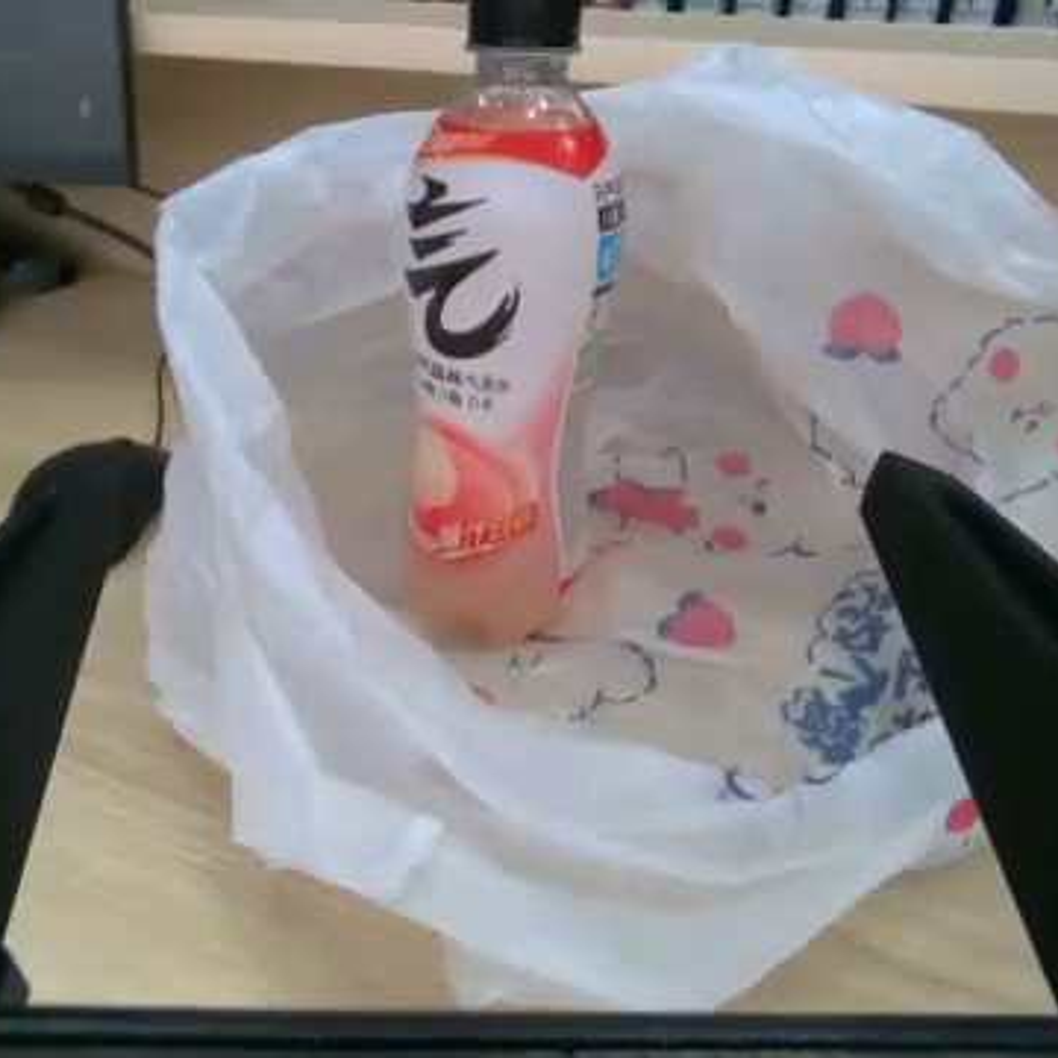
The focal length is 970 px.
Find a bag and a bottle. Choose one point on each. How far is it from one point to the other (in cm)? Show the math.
Bag: pixel (624, 794), depth ≈ 26.9 cm
Bottle: pixel (512, 189), depth ≈ 25.7 cm
Offset in the image plane ≈ 16.8 cm
Depth offset = 26.9 − 25.7 = 1.2 cm
Total distance = √(offset in the image plane² + depth offset²) = √(16.8² + 1.2²) = 16.8 cm
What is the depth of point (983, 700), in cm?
9.9
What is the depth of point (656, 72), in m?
0.399
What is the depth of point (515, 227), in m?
0.259
